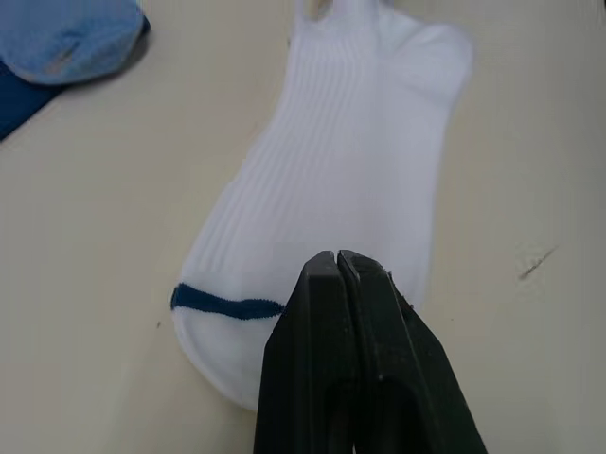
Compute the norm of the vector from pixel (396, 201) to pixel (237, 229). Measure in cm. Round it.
~6 centimetres.

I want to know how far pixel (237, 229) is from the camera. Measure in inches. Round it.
~6 inches.

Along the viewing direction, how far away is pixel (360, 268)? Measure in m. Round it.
~0.08 metres.

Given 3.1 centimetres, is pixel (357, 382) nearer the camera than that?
No.

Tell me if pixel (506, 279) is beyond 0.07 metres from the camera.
Yes.

